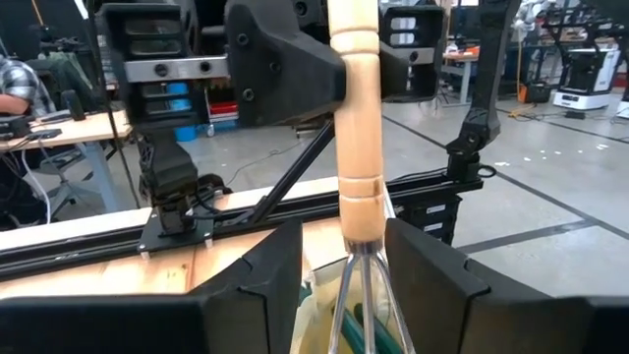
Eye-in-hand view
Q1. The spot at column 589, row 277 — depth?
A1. 64.1 inches

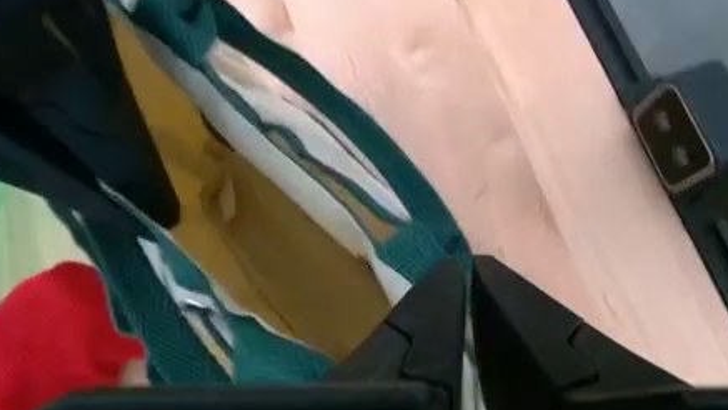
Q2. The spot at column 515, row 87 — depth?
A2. 11.1 inches

